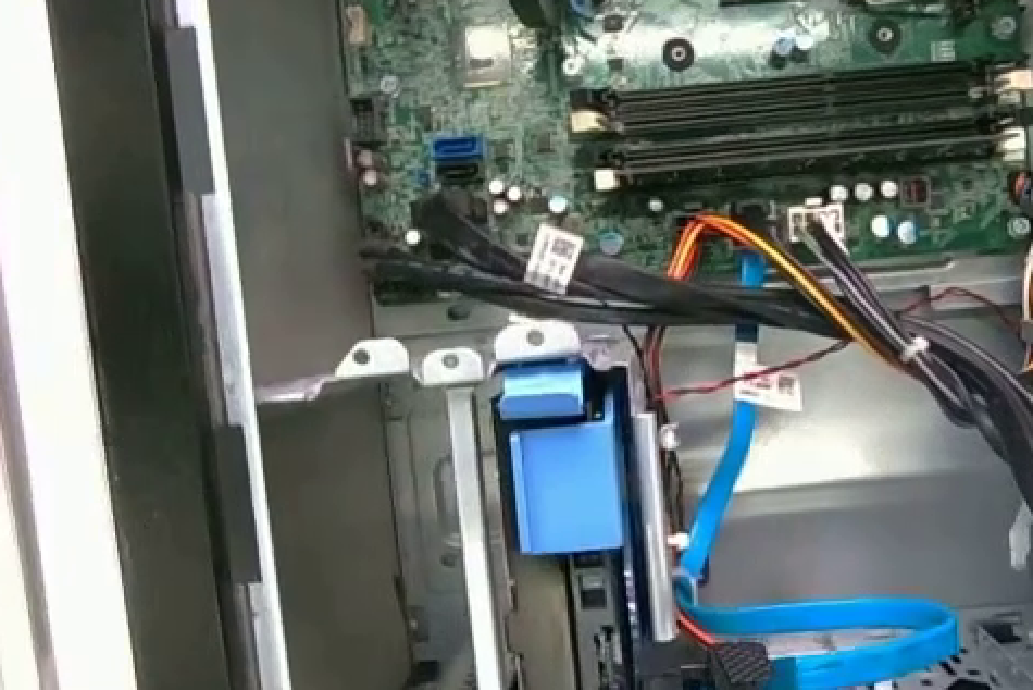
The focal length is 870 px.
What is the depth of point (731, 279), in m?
0.299
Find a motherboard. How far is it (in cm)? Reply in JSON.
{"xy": [618, 27], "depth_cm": 31.0}
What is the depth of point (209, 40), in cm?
16.5
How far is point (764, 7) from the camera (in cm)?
31.1
